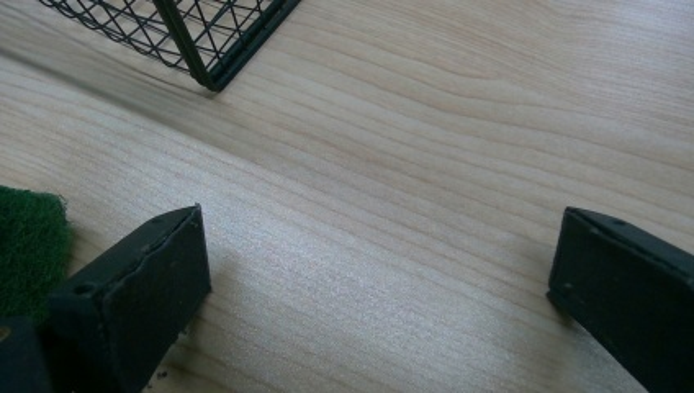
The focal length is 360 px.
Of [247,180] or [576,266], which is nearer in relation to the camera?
[576,266]

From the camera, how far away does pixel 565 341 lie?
9.0 cm

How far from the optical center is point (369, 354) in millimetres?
89

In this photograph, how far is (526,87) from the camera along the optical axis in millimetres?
128

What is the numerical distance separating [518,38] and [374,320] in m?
0.121

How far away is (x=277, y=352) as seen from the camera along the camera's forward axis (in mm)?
89

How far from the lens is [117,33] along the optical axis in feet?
0.463

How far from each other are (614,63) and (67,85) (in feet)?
0.670

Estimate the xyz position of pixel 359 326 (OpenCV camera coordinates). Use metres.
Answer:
(0.003, 0.034, 0.092)

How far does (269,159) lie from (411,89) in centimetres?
5.7

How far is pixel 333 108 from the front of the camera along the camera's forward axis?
4.88 inches

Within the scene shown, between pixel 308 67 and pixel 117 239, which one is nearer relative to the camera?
pixel 117 239

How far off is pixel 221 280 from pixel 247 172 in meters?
0.034

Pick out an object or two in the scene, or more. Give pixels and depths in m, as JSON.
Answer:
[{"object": "basket", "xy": [208, 77], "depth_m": 0.122}]

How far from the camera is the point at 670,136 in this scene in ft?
0.386

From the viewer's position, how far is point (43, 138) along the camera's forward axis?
0.395 ft

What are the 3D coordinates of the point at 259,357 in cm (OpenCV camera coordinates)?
(-2.2, 4.1, 8.9)

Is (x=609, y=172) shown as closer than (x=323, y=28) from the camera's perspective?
Yes
